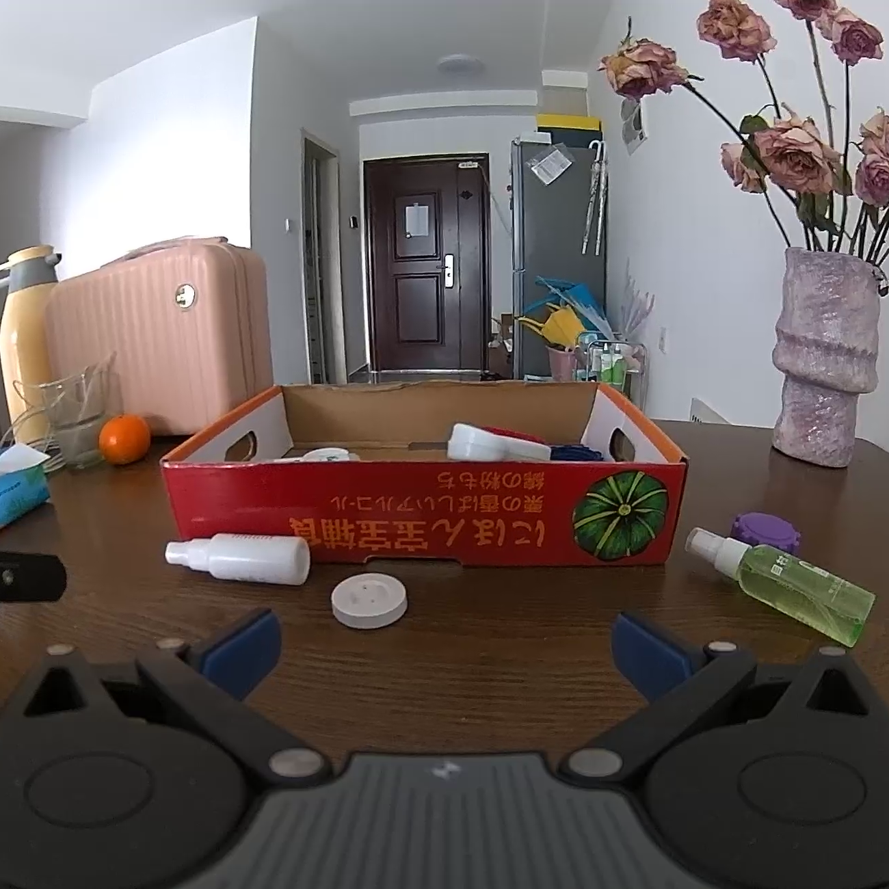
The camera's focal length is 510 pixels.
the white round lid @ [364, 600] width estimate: 0.041 m
